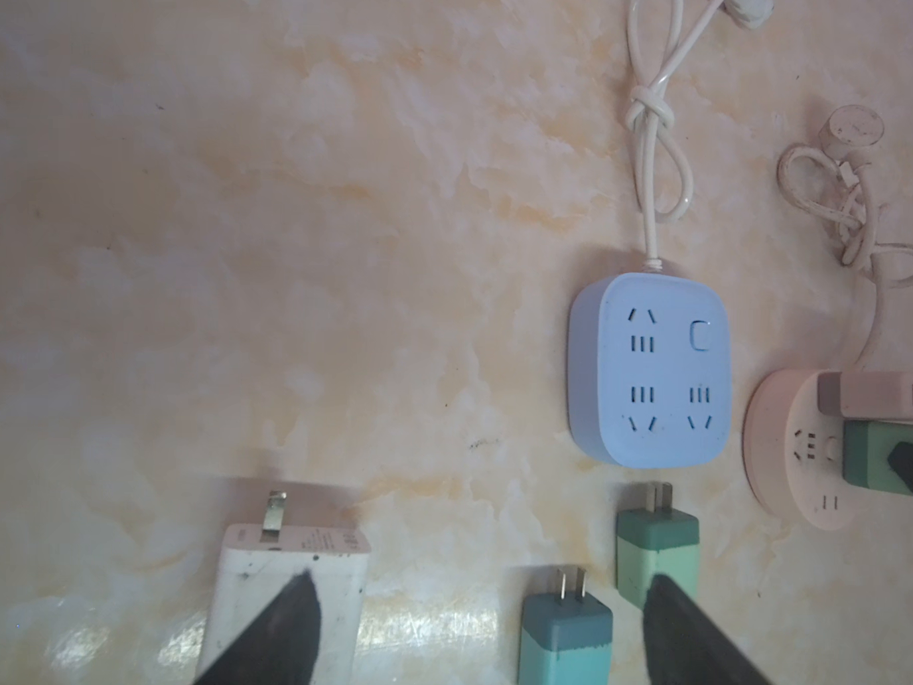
**Suppose a hand passes sideways just in front of the lens, blocking the teal plug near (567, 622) earlier than the white charger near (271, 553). From which side, left or right, did it enter? Format: JSON**
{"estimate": "right"}

**Would an arrow drawn from the gripper pointing toward the white charger aim to the right or left? Format: JSON**
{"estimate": "left"}

